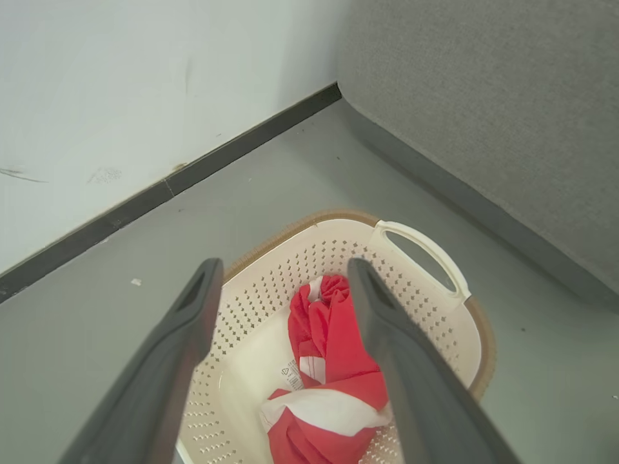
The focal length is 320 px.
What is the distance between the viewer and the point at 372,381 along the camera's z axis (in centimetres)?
31.2

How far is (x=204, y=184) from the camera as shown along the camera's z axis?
54.4 centimetres

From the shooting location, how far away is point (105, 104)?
36.0 centimetres

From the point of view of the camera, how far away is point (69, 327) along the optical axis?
41.4cm

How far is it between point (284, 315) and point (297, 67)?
407mm

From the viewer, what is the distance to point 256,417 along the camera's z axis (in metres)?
0.363

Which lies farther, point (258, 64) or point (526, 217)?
point (258, 64)

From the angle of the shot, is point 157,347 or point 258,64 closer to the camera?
point 157,347

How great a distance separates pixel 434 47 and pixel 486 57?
58 millimetres

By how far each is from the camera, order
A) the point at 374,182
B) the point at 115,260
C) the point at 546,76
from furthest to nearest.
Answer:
the point at 374,182
the point at 115,260
the point at 546,76

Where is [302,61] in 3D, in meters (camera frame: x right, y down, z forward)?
(-0.013, -0.289, 0.522)

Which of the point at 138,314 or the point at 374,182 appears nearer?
the point at 138,314

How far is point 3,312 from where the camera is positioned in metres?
0.421

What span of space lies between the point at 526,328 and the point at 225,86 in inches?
21.39

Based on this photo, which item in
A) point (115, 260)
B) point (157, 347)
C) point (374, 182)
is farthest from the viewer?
point (374, 182)

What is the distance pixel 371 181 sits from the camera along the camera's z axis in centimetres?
55.7

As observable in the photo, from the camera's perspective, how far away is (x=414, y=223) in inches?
20.26

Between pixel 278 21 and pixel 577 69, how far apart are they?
0.367 metres

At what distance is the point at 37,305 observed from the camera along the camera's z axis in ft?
1.408

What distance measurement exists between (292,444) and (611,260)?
37.1cm

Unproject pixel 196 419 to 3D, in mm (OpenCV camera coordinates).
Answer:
(-105, 176, 288)

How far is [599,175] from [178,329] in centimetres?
37.5

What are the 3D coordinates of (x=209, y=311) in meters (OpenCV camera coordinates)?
(-0.028, 0.022, 0.087)
